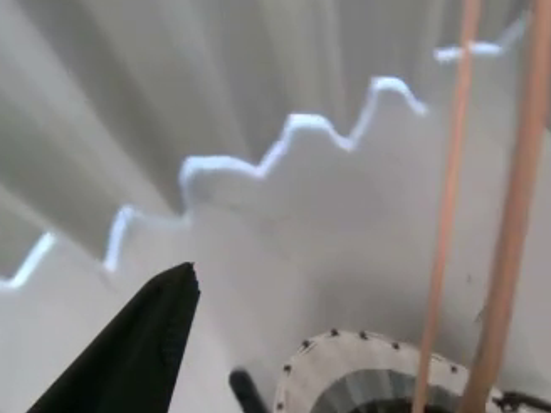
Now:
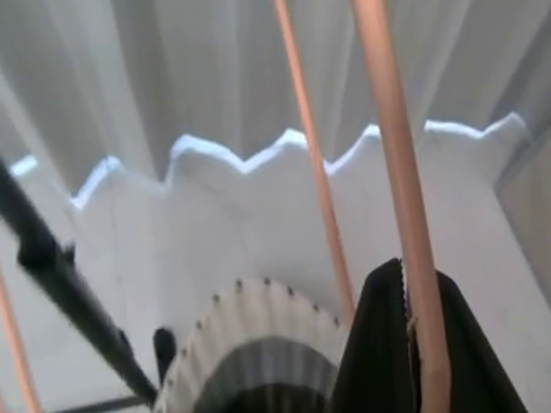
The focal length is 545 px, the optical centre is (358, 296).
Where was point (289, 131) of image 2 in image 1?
[293, 117]
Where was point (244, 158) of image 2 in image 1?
[255, 162]
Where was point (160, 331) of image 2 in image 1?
[235, 374]
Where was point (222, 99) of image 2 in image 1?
[213, 112]
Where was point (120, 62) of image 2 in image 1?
[96, 120]
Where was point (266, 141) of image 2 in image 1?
[272, 136]
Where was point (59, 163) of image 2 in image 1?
[74, 235]
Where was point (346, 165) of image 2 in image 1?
[365, 133]
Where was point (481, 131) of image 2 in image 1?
[497, 44]
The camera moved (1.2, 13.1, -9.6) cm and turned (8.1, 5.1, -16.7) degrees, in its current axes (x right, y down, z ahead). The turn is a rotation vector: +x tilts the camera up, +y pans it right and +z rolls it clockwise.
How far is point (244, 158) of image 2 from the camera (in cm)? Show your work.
Match in image 1: (255, 162)
Lens distortion: small
Without the rotation = (255, 162) rotated by (-8.1, -5.1, 16.7) degrees = (240, 208)
Disparity in y = 208 - 158 = 50 px
Pixels from centre = 208 - 296 = -88 px
Depth = (focal length * move down - pixels from centre * move ahead) / disparity = (545 * 13.1 - (-88) * (-9.6)) / 50 = (7139.5 - 844.8) / 50 = 6294.7 / 50 = 125.9 cm
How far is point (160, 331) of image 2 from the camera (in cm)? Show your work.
Match in image 1: (235, 374)
Lens distortion: small
Without the rotation = (235, 374) rotated by (-8.1, -5.1, 16.7) degrees = (150, 408)
Disparity in y = 408 - 331 = 77 px
Pixels from centre = 408 - 296 = 112 px
Depth = (focal length * move down - pixels from centre * move ahead) / disparity = (545 * 13.1 - 112 * (-9.6)) / 77 = (7139.5 - (-1075.2)) / 77 = 8214.7 / 77 = 106.7 cm
